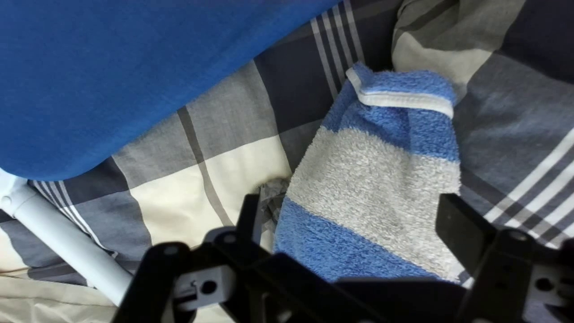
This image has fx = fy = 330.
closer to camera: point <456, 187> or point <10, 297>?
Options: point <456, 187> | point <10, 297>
point <456, 187>
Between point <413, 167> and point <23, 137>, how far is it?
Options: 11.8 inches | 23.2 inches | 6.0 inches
11.8 inches
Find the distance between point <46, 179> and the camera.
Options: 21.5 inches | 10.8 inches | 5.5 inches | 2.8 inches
10.8 inches
